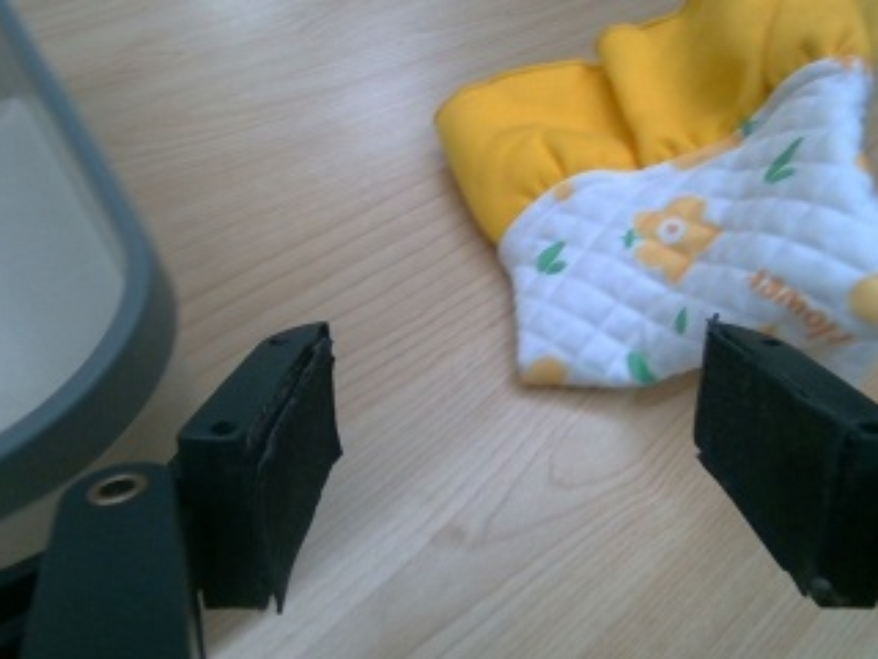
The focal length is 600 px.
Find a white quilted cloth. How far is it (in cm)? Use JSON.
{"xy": [744, 234], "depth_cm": 17.3}
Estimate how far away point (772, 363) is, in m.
0.086
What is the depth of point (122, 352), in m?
0.100
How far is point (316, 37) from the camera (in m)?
0.320
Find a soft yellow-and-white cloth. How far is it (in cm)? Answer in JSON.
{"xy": [668, 185], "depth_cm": 20.7}
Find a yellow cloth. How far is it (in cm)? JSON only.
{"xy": [563, 119], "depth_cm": 24.1}
